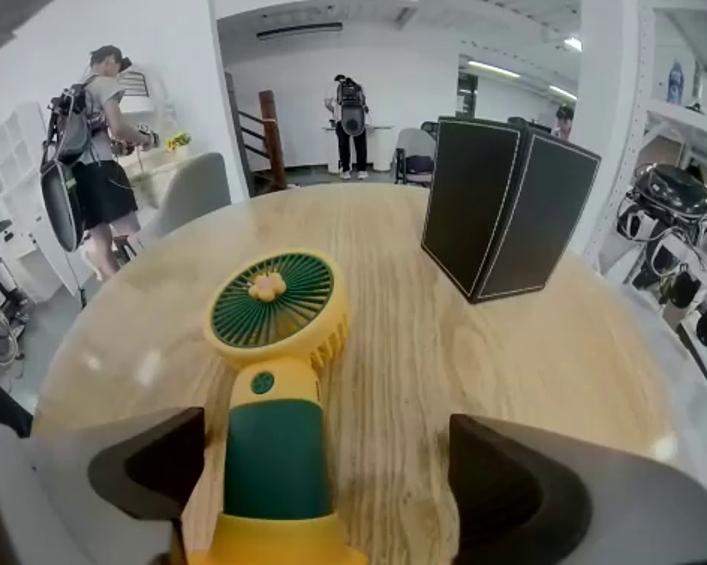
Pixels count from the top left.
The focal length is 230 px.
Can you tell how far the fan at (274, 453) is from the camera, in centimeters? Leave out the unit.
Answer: 7.7
